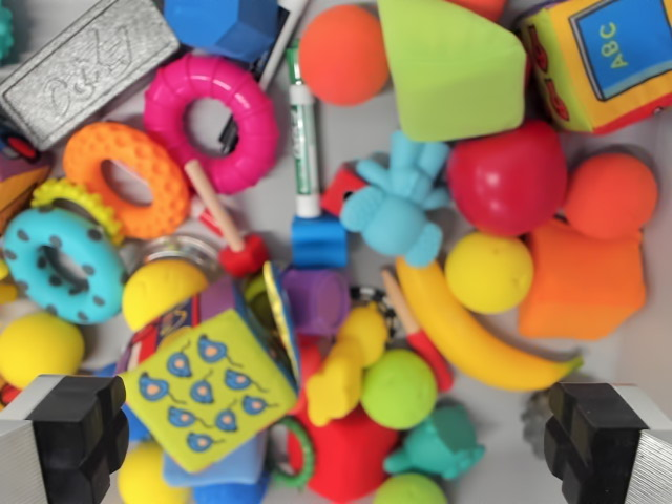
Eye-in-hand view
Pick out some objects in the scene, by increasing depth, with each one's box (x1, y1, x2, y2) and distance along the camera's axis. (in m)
lime green block: [378, 0, 526, 142], 0.297 m
orange ball: [299, 5, 390, 106], 0.330 m
red apple: [447, 121, 568, 236], 0.340 m
silver metal box: [0, 0, 180, 150], 0.352 m
pink ring: [144, 55, 279, 194], 0.355 m
orange ring: [63, 123, 189, 239], 0.358 m
orange ball: [565, 153, 658, 239], 0.366 m
blue rubber bear toy: [340, 131, 450, 268], 0.368 m
green marker: [286, 40, 321, 218], 0.370 m
blue spotted ring: [4, 206, 127, 324], 0.373 m
yellow banana: [397, 258, 583, 392], 0.406 m
teal teapot toy: [384, 405, 485, 480], 0.418 m

